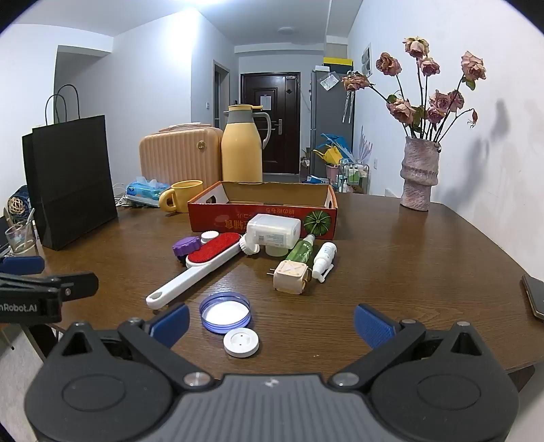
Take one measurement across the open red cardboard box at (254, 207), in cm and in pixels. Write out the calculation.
Physical span ≈ 32.2 cm
Opposite edges: (187, 204), (337, 212)
Span in pixels = √((337 - 187)² + (212 - 204)²) = 150 px
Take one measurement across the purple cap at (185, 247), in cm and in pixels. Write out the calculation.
Physical span ≈ 5.2 cm
Opposite edges: (176, 257), (197, 236)
Span in pixels = √((197 - 176)² + (257 - 236)²) = 30 px
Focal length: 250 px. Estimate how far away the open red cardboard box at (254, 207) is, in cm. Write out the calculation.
Depth = focal length × physical span / span in pixels = 250 × 32.2 / 150 = 53.7 cm
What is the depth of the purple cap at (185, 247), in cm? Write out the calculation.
Depth = focal length × physical span / span in pixels = 250 × 5.2 / 30 = 43.3 cm
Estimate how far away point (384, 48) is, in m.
1.352
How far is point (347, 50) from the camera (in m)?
2.810
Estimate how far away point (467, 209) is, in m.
0.684
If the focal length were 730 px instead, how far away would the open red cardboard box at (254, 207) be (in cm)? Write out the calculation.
Depth = focal length × physical span / span in pixels = 730 × 32.2 / 150 = 156.7 cm
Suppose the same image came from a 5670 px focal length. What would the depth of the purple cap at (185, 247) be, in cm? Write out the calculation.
Depth = focal length × physical span / span in pixels = 5670 × 5.2 / 30 = 982.8 cm
